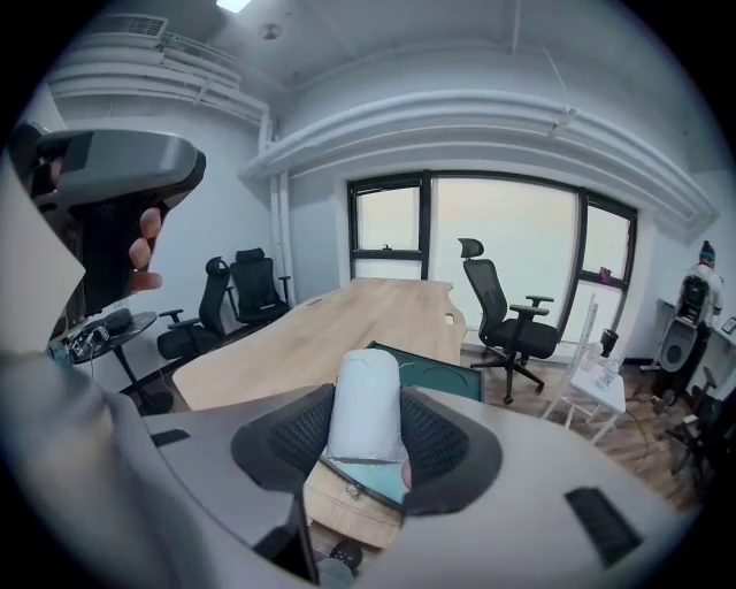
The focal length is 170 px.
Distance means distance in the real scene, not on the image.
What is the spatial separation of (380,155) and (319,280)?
5.245 feet

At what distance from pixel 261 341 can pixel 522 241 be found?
7.532ft

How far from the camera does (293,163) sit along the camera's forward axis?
4.985 ft

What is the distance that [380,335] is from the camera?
0.569 metres

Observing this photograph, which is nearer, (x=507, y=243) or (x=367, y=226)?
(x=507, y=243)

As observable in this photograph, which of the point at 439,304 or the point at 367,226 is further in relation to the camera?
the point at 367,226

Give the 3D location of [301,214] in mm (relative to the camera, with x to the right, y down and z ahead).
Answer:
(-848, -1023, 1985)

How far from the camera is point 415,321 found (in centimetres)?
66.2

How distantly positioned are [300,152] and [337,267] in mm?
1303

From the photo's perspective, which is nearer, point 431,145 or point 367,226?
point 431,145

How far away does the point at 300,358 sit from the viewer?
452 mm

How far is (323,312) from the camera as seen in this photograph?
0.768m

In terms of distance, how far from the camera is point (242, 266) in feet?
5.440

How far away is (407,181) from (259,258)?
1893mm

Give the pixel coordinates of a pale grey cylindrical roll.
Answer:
(366, 406)

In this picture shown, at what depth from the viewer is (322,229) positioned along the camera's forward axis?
1.942m

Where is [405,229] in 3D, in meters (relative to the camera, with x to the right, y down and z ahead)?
(0.415, -0.752, 1.873)

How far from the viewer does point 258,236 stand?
1.910 meters
